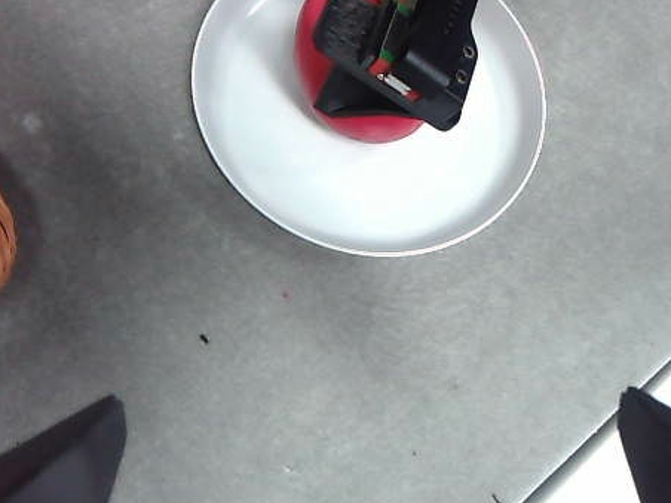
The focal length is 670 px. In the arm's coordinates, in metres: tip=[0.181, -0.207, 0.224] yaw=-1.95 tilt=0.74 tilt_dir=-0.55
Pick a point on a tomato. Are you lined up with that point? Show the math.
Tomato: pixel (388, 128)
Where the gripper would land, going straight down: (311, 473)
Offset right in the image ~ 0.030 m
Offset up in the image ~ 0.162 m
Image right, in the arm's axes = (cos(yaw), sin(yaw)) = (cos(-1.95), sin(-1.95)) = (-0.370, -0.929)
Image up, in the arm's axes = (-sin(yaw), cos(yaw)) = (0.929, -0.370)
Move = offset right * image right + offset up * image up = 0.030 * (-0.370, -0.929) + 0.162 * (0.929, -0.370) = (0.139, -0.088) m
New position = tip + move = (0.181, -0.207) + (0.139, -0.088) = (0.320, -0.295) m
Distance to move = sqrt(0.139**2 + (-0.088)**2) = 0.165 m
Lined up (within 0.02 m)? 0.165 >= 0.02, so no
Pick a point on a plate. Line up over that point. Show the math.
Plate: pixel (414, 195)
Where the gripper would land, going straight down: (311, 473)
Offset right in the image ~ 0.050 m
Offset up in the image ~ 0.140 m
Image right, in the arm's axes = (cos(yaw), sin(yaw)) = (cos(-1.95), sin(-1.95)) = (-0.370, -0.929)
Image up, in the arm's axes = (-sin(yaw), cos(yaw)) = (0.929, -0.370)
Move = offset right * image right + offset up * image up = 0.050 * (-0.370, -0.929) + 0.140 * (0.929, -0.370) = (0.112, -0.098) m
New position = tip + move = (0.181, -0.207) + (0.112, -0.098) = (0.293, -0.305) m
Distance to move = sqrt(0.112**2 + (-0.098)**2) = 0.149 m
Lined up to begin with (within 0.02 m)? 0.149 >= 0.02, so no
